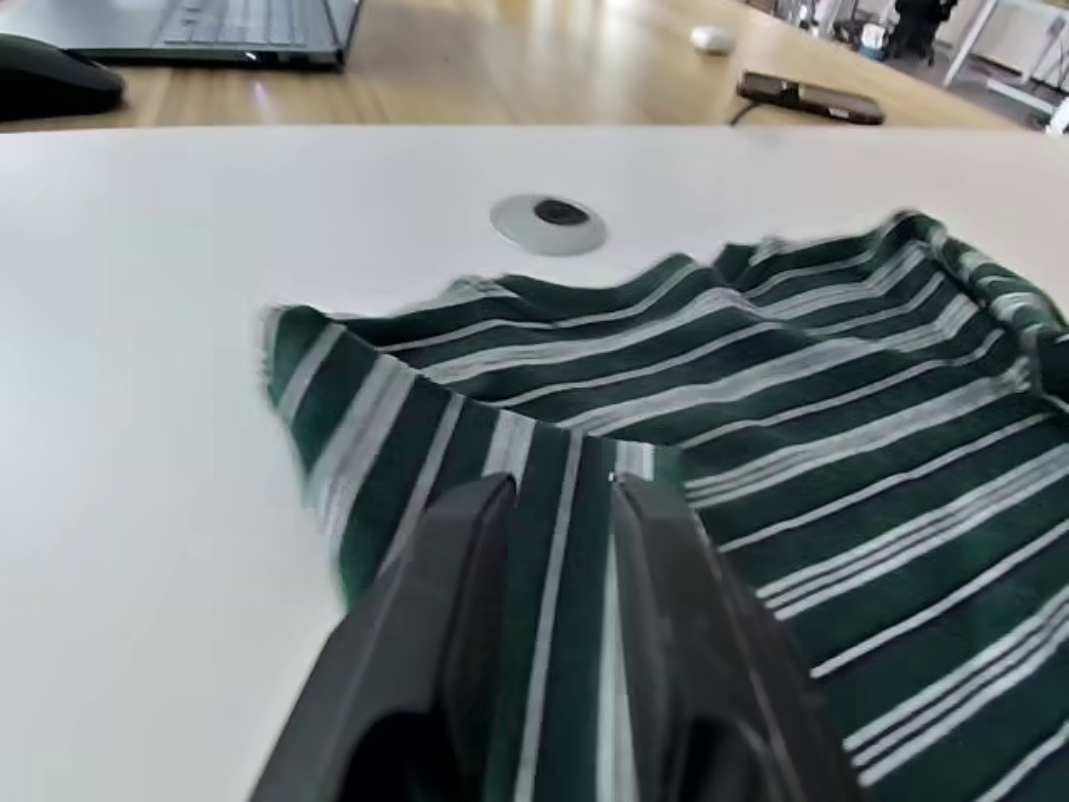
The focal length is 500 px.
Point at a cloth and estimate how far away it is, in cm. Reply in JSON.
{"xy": [847, 400], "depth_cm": 20.0}
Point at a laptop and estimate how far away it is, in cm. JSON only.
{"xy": [246, 32], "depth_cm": 39.4}
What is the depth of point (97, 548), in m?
0.135
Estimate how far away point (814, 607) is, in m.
0.142
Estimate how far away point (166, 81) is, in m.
0.342
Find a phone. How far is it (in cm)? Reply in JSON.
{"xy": [774, 91], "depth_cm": 46.4}
